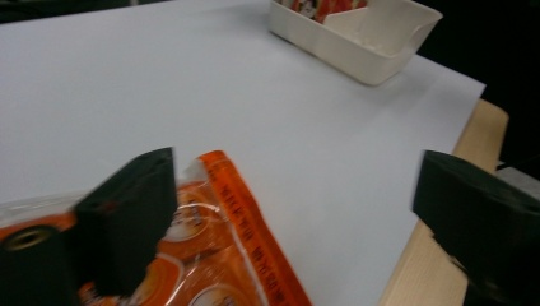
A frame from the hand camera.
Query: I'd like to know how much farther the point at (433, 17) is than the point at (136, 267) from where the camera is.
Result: By about 332 millimetres.
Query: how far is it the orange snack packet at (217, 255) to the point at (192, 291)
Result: 27 millimetres or so.
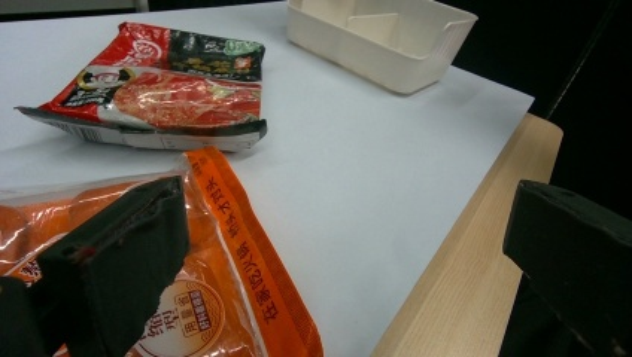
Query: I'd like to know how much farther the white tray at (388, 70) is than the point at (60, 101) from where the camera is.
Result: By about 175 millimetres.
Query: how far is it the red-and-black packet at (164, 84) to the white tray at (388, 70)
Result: 255 millimetres or so.
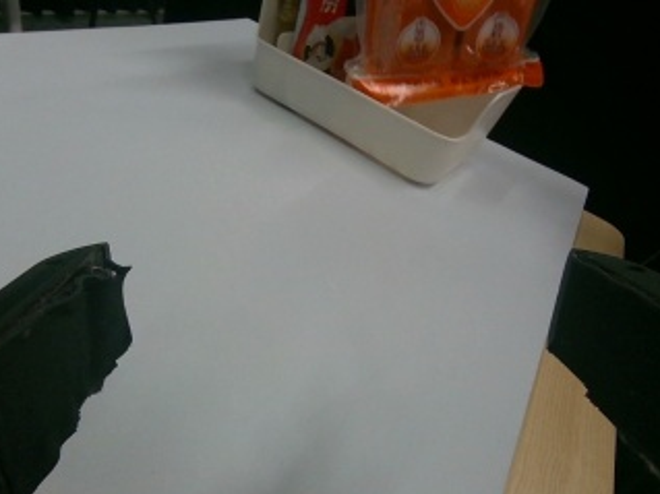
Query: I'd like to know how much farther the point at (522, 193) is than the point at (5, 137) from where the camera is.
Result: By about 193 millimetres.
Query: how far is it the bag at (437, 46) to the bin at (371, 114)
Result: 77 millimetres or so.
